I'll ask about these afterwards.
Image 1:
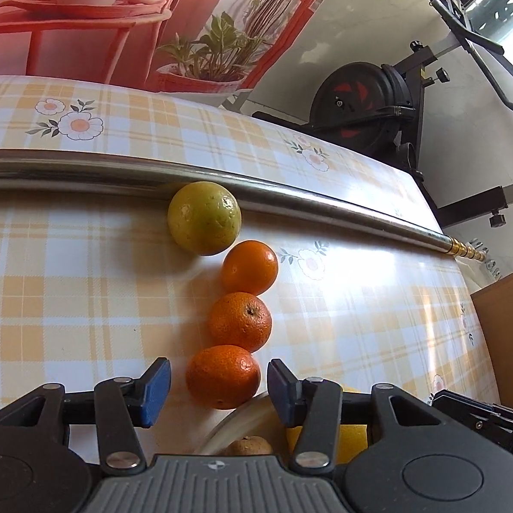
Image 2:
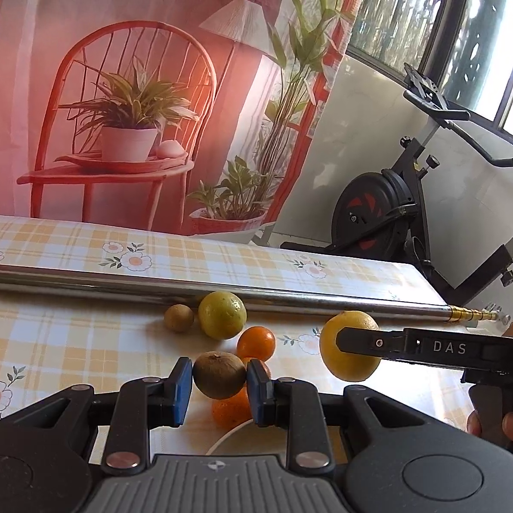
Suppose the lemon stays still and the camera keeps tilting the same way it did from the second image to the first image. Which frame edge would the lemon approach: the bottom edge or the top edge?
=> The top edge.
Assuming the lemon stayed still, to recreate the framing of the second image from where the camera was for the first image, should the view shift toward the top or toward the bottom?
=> Toward the top.
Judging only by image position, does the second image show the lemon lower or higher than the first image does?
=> Lower.
